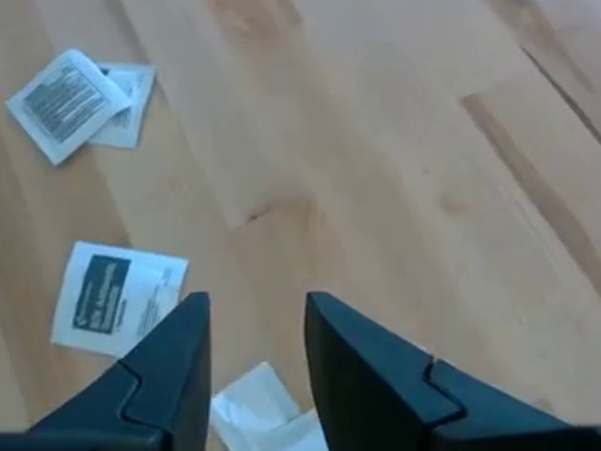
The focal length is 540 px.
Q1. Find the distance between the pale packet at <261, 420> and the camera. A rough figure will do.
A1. 23 cm.

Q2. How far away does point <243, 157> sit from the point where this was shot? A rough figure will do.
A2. 27 cm.

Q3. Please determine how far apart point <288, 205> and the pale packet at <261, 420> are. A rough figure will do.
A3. 10 cm.

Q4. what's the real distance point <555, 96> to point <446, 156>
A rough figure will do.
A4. 6 cm.

